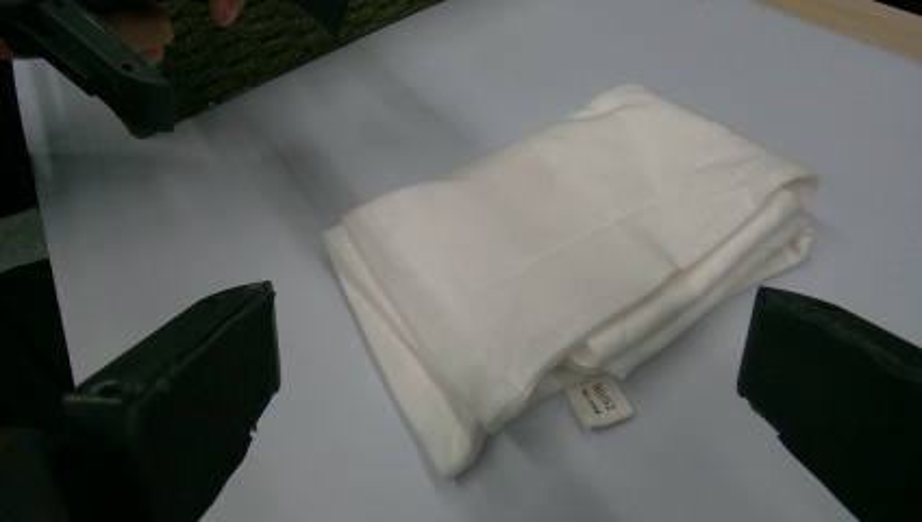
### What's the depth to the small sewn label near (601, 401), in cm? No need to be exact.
about 20 centimetres

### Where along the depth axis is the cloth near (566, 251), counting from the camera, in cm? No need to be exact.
about 21 centimetres

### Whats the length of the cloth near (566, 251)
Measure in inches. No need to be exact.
about 8 inches

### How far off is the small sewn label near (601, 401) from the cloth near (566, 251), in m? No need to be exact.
about 0.07 metres

